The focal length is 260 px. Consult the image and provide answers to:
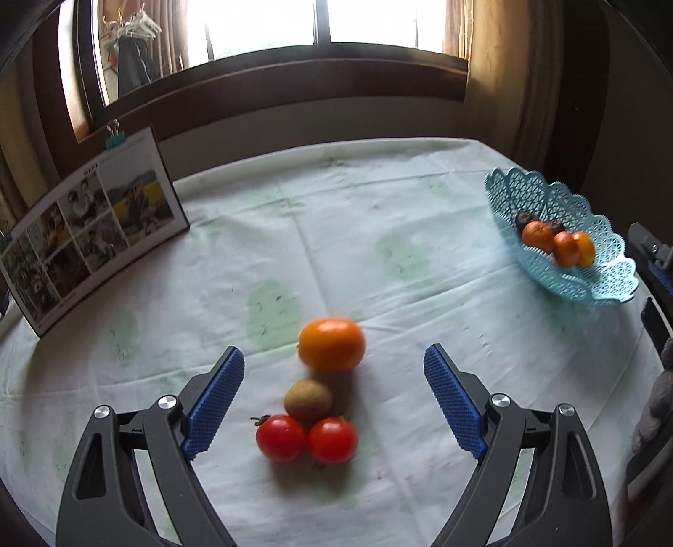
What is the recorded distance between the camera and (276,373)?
0.516 feet

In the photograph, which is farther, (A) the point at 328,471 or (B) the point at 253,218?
(B) the point at 253,218

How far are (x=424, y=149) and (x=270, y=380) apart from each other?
1.372 ft

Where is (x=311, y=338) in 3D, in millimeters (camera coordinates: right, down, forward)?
(-14, 34, 145)

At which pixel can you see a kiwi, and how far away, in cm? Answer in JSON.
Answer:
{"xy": [307, 399], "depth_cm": 12.7}

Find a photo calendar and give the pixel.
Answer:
(93, 235)

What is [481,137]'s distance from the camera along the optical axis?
64.1 cm

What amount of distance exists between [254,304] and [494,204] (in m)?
0.222

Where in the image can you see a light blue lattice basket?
[606,278]

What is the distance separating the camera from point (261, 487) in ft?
0.351

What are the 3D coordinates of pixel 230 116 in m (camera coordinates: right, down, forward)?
(-0.252, -0.388, 0.497)

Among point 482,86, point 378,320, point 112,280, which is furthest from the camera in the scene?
point 482,86

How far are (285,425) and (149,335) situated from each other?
14.7cm

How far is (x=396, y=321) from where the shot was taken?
18.0 cm

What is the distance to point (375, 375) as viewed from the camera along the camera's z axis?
155 mm

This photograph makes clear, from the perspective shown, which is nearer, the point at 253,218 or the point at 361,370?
the point at 361,370

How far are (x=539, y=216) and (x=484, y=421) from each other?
0.301m

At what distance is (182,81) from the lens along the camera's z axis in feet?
1.345

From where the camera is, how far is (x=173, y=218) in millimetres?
254

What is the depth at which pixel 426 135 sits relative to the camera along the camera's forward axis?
666mm
